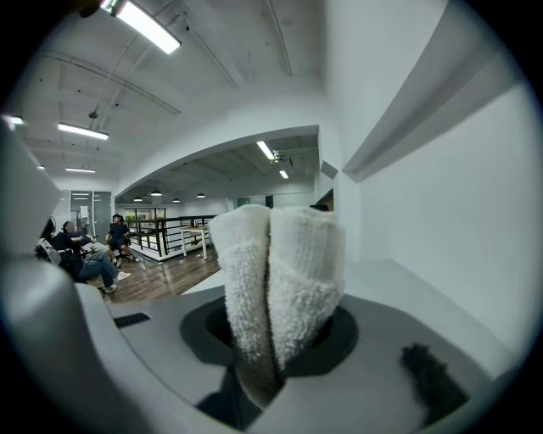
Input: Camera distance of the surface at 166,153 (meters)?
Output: 2.137 m
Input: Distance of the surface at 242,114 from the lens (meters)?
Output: 1.615 m
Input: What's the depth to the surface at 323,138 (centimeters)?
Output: 128.3 cm
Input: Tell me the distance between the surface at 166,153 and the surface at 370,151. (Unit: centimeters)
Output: 351.1 cm
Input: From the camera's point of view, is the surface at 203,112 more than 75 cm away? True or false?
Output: True
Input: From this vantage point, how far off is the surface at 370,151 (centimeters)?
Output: 73.5 cm
